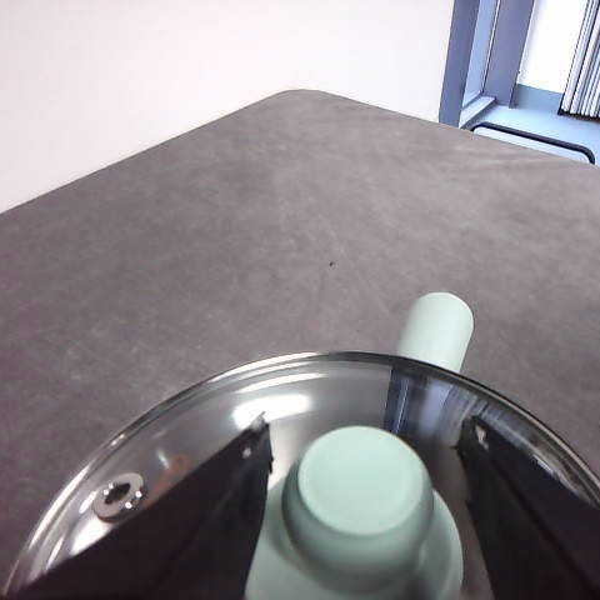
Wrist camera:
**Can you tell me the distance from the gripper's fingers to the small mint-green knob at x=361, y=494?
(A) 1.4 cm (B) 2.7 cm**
(A)

